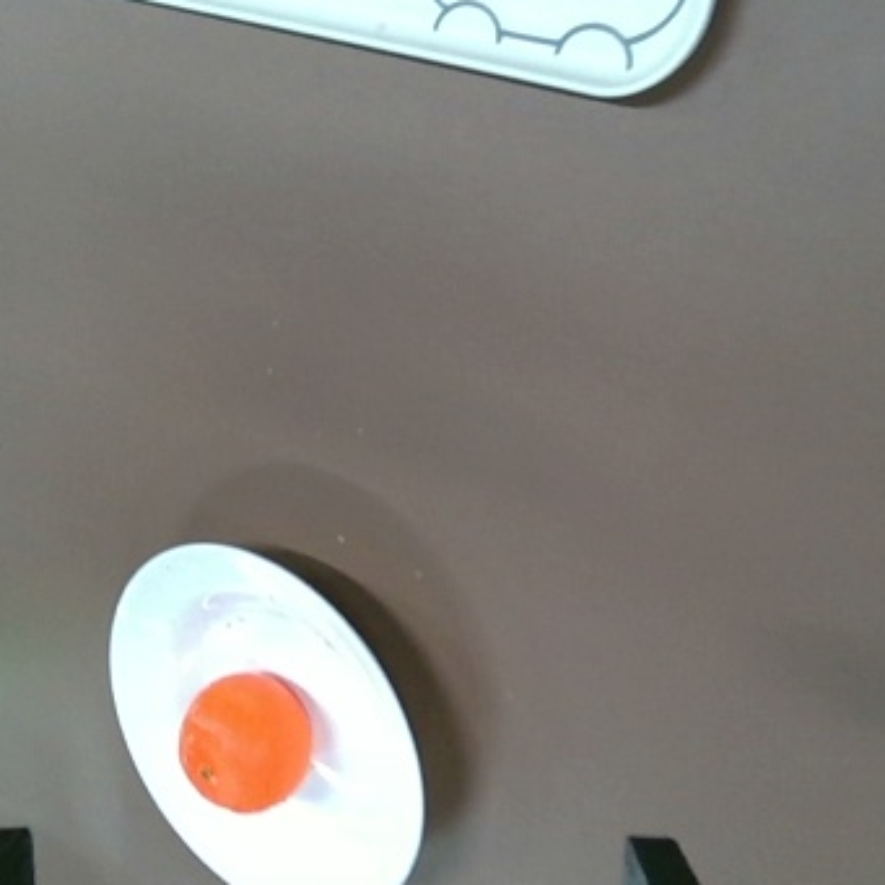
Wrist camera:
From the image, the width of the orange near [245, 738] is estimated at 7cm.
